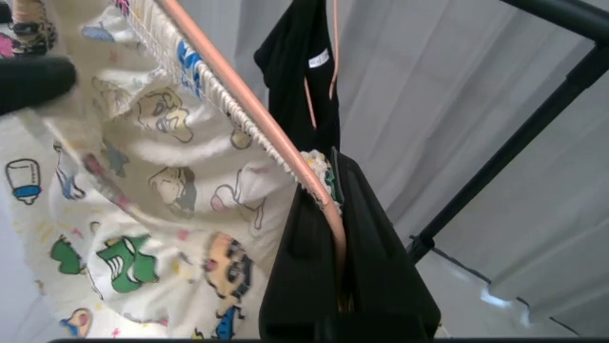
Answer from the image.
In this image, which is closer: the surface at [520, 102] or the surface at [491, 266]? The surface at [520, 102].
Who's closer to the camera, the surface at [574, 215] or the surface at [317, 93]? The surface at [317, 93].
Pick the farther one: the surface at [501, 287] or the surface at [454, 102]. The surface at [501, 287].
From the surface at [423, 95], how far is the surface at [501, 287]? 0.963 metres.
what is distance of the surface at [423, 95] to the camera 1.051 metres.
